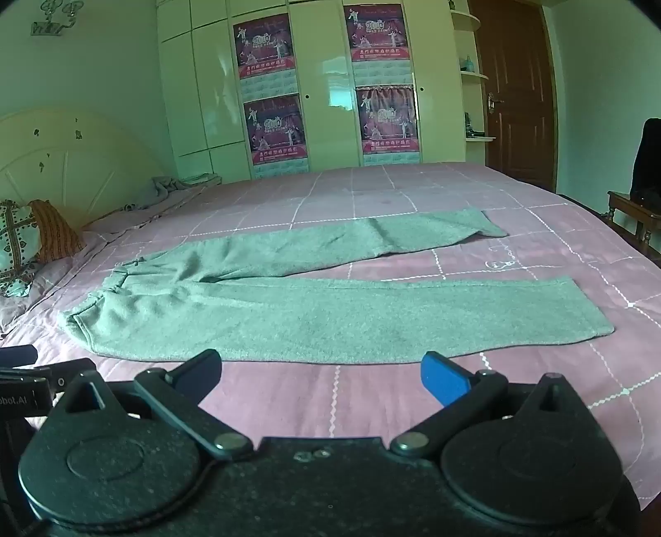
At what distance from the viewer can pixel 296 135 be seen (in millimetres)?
1816

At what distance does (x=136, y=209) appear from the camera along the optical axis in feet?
3.927

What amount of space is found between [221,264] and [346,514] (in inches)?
22.95

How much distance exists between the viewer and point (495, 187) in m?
0.813

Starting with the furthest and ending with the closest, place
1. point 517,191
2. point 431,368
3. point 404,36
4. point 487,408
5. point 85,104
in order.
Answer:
point 404,36
point 85,104
point 517,191
point 431,368
point 487,408

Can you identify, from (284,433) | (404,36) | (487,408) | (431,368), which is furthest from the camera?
(404,36)

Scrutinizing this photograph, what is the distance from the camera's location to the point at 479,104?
1896 millimetres

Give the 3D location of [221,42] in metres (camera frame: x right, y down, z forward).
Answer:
(-0.640, -1.537, 1.498)

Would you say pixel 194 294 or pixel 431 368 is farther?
pixel 194 294

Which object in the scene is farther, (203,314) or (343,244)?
(343,244)

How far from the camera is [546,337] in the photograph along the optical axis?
267mm

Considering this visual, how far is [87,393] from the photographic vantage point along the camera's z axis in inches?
2.72

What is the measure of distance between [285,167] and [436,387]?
1989 mm

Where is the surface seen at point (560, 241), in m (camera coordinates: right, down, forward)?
(0.459, -0.073, 0.457)

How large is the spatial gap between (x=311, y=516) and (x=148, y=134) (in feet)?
6.805

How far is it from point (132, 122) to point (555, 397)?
199.0 cm

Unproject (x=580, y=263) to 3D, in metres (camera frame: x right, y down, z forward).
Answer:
(0.433, -0.027, 0.381)

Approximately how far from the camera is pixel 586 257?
0.394 metres

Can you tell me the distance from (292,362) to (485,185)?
33.27 inches

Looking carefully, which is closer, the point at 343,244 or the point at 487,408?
the point at 487,408

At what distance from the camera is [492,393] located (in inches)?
2.86

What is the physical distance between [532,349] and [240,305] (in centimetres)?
38.1

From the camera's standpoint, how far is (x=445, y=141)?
1753 millimetres
